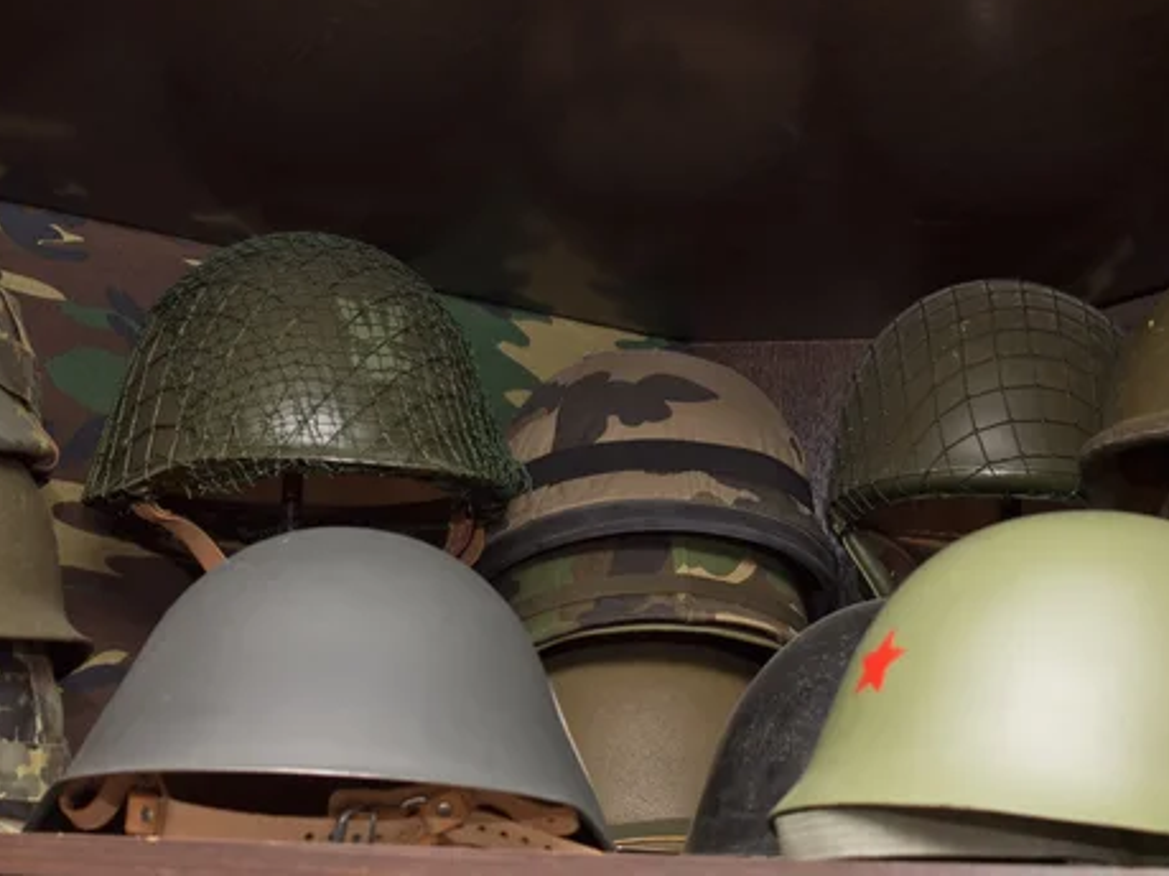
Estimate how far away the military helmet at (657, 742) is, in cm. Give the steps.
Edge pixels: (543, 656), (769, 656)
Physical size ≈ 18.8 cm
Size in pixels = 769 − 543 = 226 px
Focal length ≈ 2220 px
Depth = focal length × physical size / size in pixels = 2220 × 18.8 / 226 = 184.7 cm
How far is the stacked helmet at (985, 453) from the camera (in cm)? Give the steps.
Edge pixels: (1103, 313), (873, 595)
Physical size ≈ 29.5 cm
Size in pixels = √((1103 − 873)² + (595 − 313)²) = 364 px
Depth = focal length × physical size / size in pixels = 2220 × 29.5 / 364 = 179.9 cm
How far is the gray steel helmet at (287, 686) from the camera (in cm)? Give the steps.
Edge pixels: (33, 823), (608, 844)
Physical size ≈ 35.3 cm
Size in pixels = √((608 − 33)² + (844 − 823)²) = 575 px
Depth = focal length × physical size / size in pixels = 2220 × 35.3 / 575 = 136.3 cm
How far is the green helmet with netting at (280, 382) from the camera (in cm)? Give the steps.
Edge pixels: (86, 480), (526, 477)
Physical size ≈ 34.8 cm
Size in pixels = √((526 − 86)² + (480 − 477)²) = 440 px
Depth = focal length × physical size / size in pixels = 2220 × 34.8 / 440 = 175.6 cm
